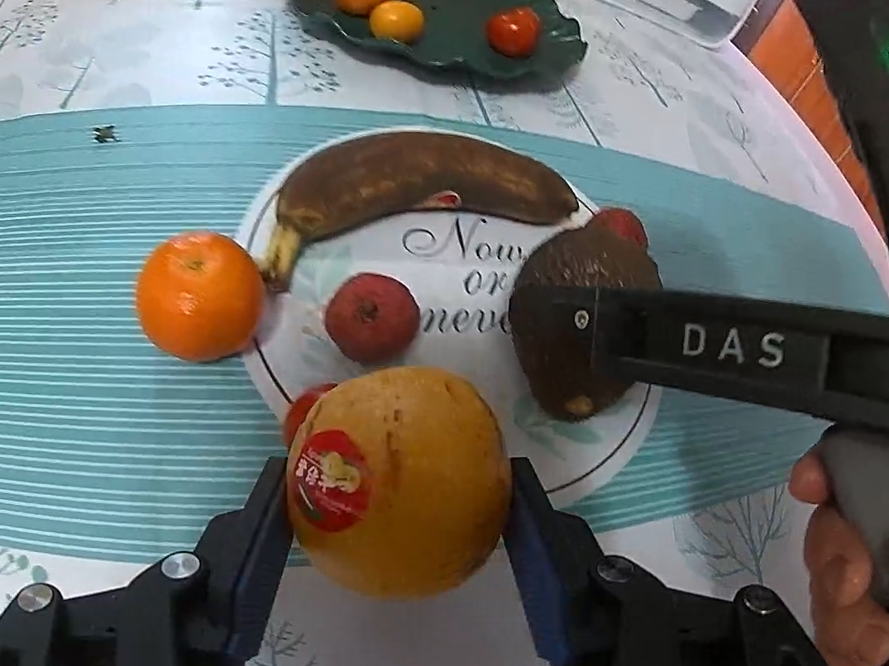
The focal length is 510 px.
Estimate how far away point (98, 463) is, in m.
0.151
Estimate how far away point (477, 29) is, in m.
0.336
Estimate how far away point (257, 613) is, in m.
0.076
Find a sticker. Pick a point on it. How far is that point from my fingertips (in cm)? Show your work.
Where the fingertips would meet: at (389, 474), depth: about 13.1 cm
Sticker: at (332, 478), depth: about 9.3 cm
Ahead = object depth - fingertip depth = 9.3 - 13.1 = -3.8 cm
Right of the fingertips: about -1.1 cm
Down from the fingertips: about -0.9 cm
Total distance = sqrt(ahead^2 + right^2 + down^2) = sqrt((-3.8)^2 + (-1.1)^2 + (-0.9)^2) = 4.1 cm
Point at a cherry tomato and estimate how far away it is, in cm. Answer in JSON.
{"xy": [515, 30], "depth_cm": 30.6}
